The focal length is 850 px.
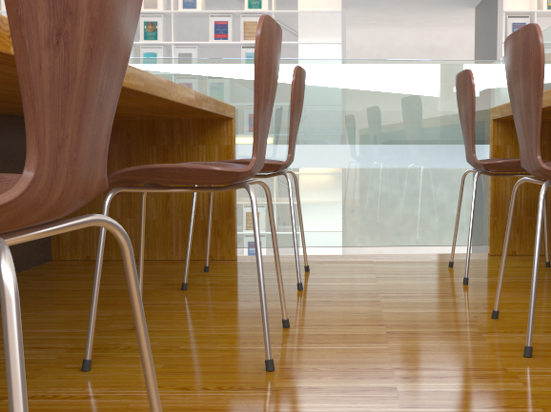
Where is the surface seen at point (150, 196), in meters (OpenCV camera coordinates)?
(-0.49, -0.04, 3.37)

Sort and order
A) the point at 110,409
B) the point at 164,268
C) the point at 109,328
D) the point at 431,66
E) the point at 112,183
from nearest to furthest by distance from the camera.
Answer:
the point at 110,409
the point at 112,183
the point at 109,328
the point at 164,268
the point at 431,66

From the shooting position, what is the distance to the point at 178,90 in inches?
89.9

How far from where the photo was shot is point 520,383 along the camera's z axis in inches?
59.5

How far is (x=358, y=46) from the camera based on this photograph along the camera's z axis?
1326cm

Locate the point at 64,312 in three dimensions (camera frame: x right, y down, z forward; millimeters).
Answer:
(-561, 286, 2307)

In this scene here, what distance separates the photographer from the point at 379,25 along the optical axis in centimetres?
1281

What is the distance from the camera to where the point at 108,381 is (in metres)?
1.60

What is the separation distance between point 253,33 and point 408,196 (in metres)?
6.12

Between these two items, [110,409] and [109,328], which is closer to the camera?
[110,409]

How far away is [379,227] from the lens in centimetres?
348

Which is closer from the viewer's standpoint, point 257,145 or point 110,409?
point 110,409

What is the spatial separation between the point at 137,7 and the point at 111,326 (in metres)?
1.37

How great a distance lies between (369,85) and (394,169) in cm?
36

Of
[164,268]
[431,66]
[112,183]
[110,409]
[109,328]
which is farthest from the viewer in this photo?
[431,66]

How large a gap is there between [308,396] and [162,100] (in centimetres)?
100

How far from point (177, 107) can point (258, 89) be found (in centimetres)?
88

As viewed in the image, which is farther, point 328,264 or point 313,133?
point 313,133

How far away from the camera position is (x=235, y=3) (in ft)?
37.5

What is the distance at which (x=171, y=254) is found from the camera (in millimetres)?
3382

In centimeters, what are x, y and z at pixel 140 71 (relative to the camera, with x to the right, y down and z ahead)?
(-29, -29, 188)

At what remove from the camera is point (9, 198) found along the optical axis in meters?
0.62

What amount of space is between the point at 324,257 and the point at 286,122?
57cm
